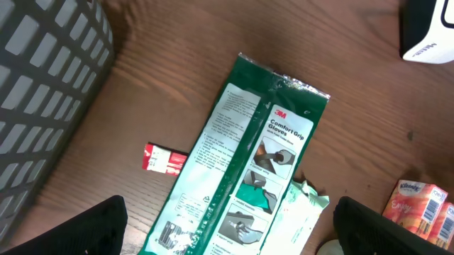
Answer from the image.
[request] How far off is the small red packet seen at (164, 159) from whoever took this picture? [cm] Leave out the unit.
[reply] 30.4
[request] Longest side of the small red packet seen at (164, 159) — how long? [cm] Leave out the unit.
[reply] 5.2
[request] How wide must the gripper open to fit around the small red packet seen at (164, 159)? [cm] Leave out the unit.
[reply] 3.1
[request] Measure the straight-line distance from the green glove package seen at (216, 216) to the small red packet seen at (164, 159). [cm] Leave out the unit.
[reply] 9.9
